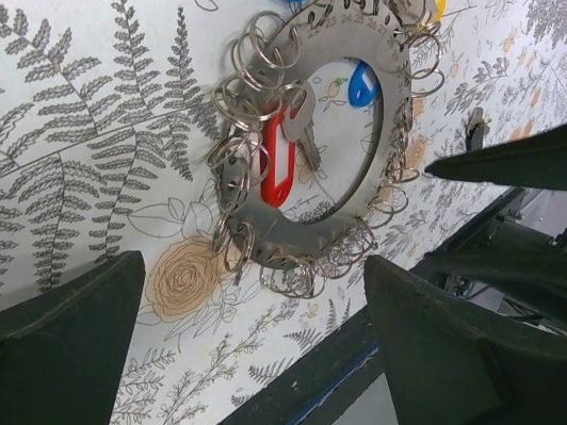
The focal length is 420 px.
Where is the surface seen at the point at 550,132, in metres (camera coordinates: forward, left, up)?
(0.162, -0.100, 0.030)

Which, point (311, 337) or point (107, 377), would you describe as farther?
point (311, 337)

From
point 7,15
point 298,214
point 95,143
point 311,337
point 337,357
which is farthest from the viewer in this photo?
point 337,357

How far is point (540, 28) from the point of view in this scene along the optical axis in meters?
0.385

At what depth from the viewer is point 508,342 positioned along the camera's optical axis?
74 mm

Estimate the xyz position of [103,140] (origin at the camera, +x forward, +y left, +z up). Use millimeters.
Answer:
(130, 58, 23)

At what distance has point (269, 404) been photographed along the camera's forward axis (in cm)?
28.1

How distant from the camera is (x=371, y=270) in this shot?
0.141 m

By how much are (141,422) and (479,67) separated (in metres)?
0.323

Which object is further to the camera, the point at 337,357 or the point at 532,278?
the point at 337,357

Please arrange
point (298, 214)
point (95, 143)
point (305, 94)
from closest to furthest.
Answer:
point (95, 143) < point (305, 94) < point (298, 214)

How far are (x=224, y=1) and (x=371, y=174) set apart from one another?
14.4 cm

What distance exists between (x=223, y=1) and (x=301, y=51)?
43 mm

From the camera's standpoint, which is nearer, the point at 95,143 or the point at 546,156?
the point at 95,143

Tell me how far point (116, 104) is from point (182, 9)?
1.50 inches

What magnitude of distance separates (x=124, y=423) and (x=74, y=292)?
116mm

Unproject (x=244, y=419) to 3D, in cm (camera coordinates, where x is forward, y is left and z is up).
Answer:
(26.4, 2.5, -13.2)

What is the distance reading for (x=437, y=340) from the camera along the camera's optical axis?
3.56 inches

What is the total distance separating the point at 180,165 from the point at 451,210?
30.7 centimetres

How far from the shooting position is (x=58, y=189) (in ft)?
0.409

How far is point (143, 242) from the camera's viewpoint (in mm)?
156

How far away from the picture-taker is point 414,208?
0.330 m

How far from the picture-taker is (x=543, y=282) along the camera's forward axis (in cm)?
16.1
